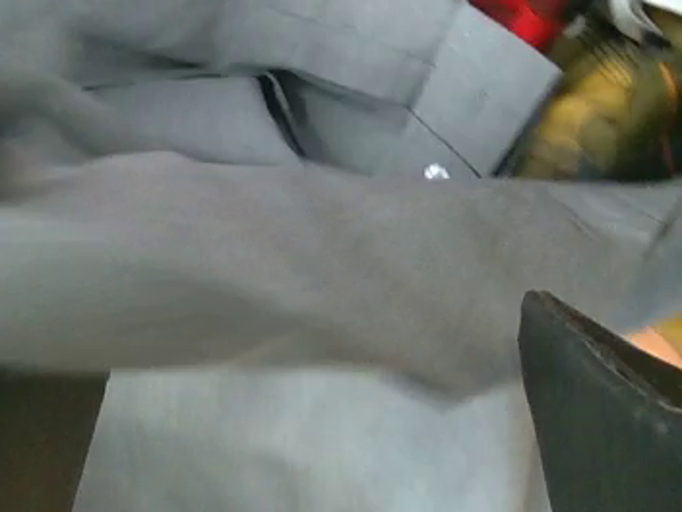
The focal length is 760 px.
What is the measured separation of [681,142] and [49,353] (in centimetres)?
24.4

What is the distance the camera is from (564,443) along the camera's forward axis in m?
0.123

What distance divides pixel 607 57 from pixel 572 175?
5.8cm

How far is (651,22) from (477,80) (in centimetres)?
7.2

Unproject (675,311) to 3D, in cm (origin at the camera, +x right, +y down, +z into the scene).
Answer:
(12.0, 2.0, 27.0)

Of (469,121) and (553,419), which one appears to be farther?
(469,121)

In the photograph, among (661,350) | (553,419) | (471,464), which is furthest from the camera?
(661,350)

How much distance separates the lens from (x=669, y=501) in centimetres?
8.4

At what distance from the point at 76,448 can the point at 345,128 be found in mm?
247

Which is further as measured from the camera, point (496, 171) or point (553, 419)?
point (496, 171)

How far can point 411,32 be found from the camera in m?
0.329

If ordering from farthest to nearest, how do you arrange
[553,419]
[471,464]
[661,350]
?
[661,350], [471,464], [553,419]

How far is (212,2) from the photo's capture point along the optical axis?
351 millimetres

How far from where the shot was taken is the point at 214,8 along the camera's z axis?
0.352 metres

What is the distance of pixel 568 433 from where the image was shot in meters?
0.121

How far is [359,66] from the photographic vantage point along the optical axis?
0.341 meters

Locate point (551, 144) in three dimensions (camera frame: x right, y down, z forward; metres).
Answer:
(0.086, -0.046, 0.305)

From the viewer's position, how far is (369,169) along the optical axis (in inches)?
13.97

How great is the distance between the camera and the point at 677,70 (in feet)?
0.863

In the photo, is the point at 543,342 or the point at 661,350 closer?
the point at 543,342

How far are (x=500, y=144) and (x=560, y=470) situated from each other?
0.673ft

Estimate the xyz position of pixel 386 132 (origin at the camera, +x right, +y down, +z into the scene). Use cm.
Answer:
(2.1, -5.7, 34.8)

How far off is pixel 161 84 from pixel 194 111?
29mm
